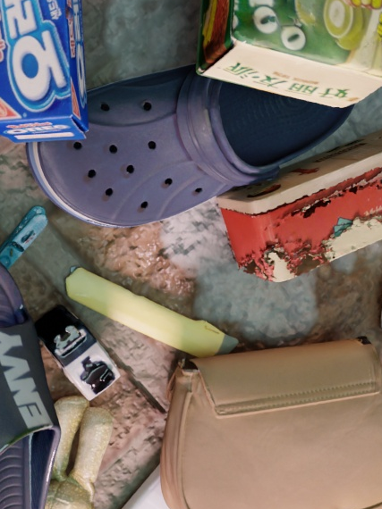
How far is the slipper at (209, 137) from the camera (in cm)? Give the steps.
Opposite edges: (57, 205), (352, 108)
Physical size across the line of sight ≈ 21.8 cm
Size in the image = √((352 − 57)² + (205 − 108)²) = 311 px
Focal length ≈ 820 px
Distance = focal length × physical size / size in the image = 820 × 21.8 / 311 = 57.5 cm
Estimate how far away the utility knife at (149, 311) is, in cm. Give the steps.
Opposite edges: (65, 281), (230, 351)
Physical size across the line of sight ≈ 14.0 cm
Size in the image = √((230 − 65)² + (351 − 281)²) = 179 px
Distance = focal length × physical size / size in the image = 820 × 14.0 / 179 = 64.1 cm
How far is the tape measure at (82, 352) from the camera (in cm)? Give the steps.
Opposite edges: (45, 312), (106, 389)
Physical size across the line of sight ≈ 7.2 cm
Size in the image = √((106 − 45)² + (389 − 312)²) = 98 px
Distance = focal length × physical size / size in the image = 820 × 7.2 / 98 = 60.2 cm
